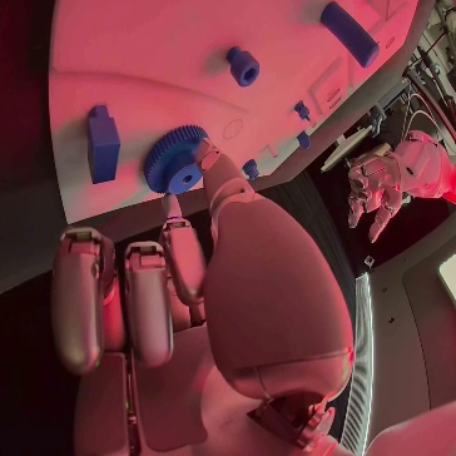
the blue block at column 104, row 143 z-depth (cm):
5.8
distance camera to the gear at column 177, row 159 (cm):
11.9
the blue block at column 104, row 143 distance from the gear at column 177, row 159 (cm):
6.5
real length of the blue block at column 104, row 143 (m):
0.031
